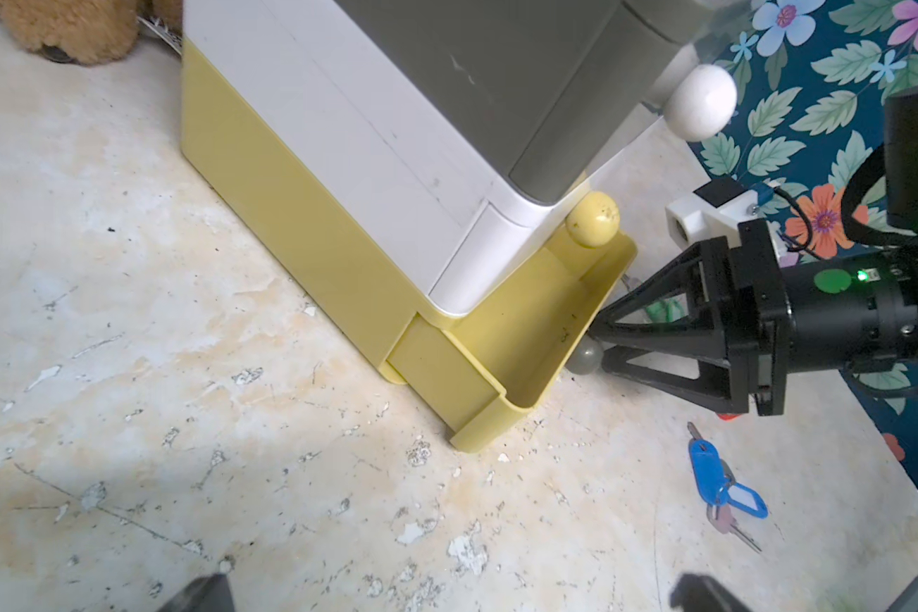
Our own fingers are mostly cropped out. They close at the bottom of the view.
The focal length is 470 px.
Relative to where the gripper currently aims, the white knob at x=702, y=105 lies 4.0 inches right and 3.1 inches up.
